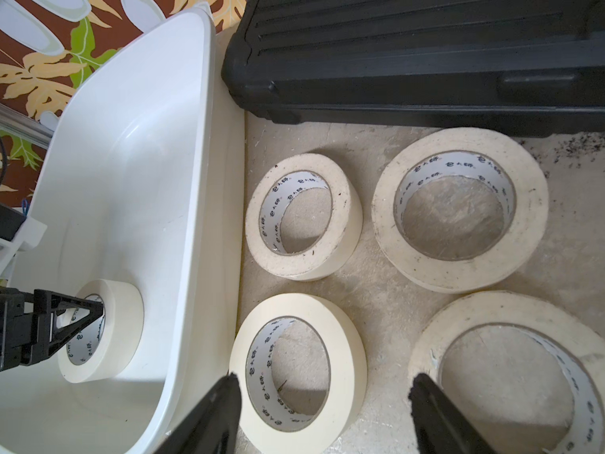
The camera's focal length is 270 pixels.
- Estimate the distance from the camera to the roll at (290, 435).
A. 0.395 m B. 1.486 m C. 0.203 m D. 0.766 m
- C.
- Should the hand be moved left or right to match up with the roll at (290, 435)?
A. right B. left
- B.
- Where is the roll at (290, 435) vertically relative to where my hand is pointing, in the wrist camera image?
A. down: 0.129 m B. up: 0.129 m
- A.
